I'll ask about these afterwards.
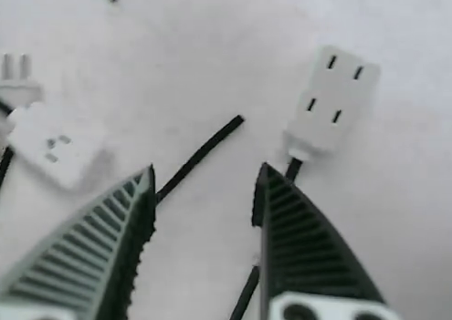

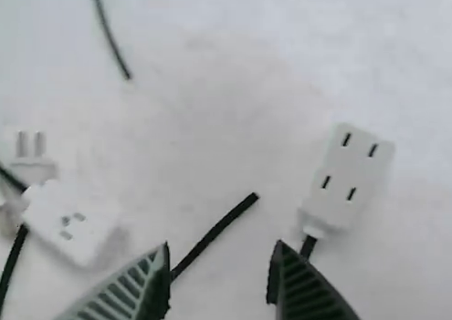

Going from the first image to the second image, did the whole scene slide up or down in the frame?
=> Down.
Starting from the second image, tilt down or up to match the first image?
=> Down.
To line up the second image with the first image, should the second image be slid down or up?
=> Up.
